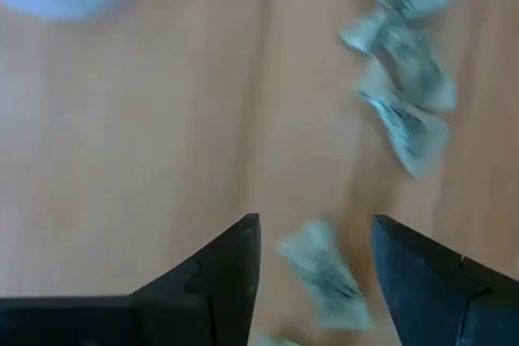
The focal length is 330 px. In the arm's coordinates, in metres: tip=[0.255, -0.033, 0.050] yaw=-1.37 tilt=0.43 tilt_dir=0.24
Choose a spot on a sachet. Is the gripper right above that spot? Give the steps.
Sachet: at (322, 276)
Spot straight below the gripper: (310, 218)
Gap right in the picture ≈ 0.005 m
Gap up in the picture ≈ -0.029 m
Picture right, in the arm's axes = (cos(yaw), sin(yaw)) = (cos(-1.37), sin(-1.37)) = (0.199, -0.980)
Picture up, in the arm's axes = (-sin(yaw), cos(yaw)) = (0.980, 0.199)
Move = gap right × picture right + gap up × picture up = 0.005 × (0.199, -0.980) + (-0.029) × (0.980, 0.199) = (-0.027, -0.011) m
New position = tip + move = (0.255, -0.033) + (-0.027, -0.011) = (0.228, -0.044) m
Length of the move = √((-0.027)² + (-0.011)²) = 0.029 m
Lined up (within 0.02 m)? 0.029 ≥ 0.02, so no
